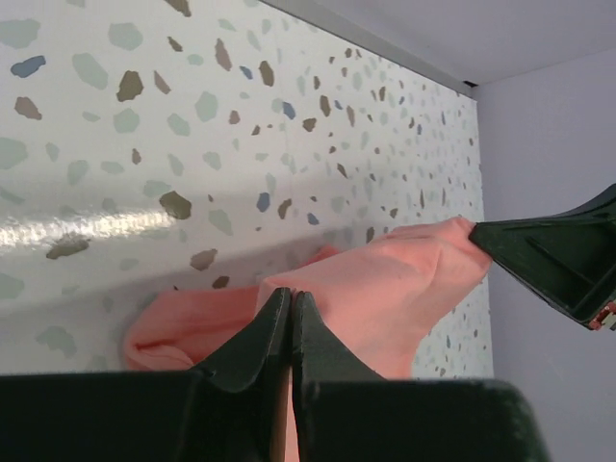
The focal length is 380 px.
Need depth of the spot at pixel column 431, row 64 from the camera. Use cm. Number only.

55.0

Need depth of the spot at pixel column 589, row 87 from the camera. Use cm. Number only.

60.8

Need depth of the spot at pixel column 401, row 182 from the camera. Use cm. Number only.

44.8

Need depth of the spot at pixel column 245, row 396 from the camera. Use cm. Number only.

4.1

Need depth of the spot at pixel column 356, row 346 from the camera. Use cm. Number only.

19.0

